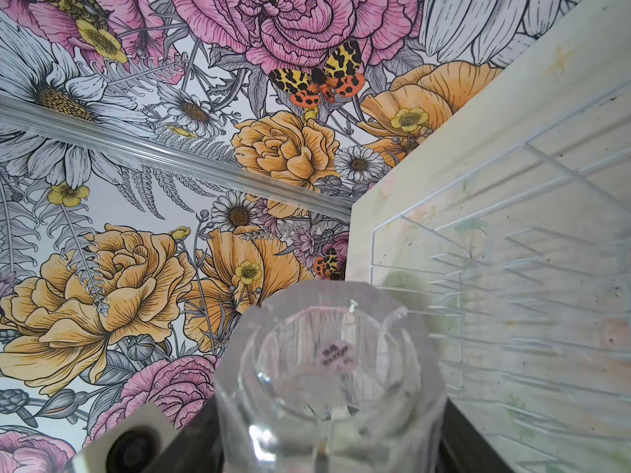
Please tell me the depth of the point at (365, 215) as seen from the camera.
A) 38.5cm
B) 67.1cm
B
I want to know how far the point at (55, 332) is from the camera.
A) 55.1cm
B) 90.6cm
A
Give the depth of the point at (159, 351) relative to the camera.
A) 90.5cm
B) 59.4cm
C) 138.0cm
B
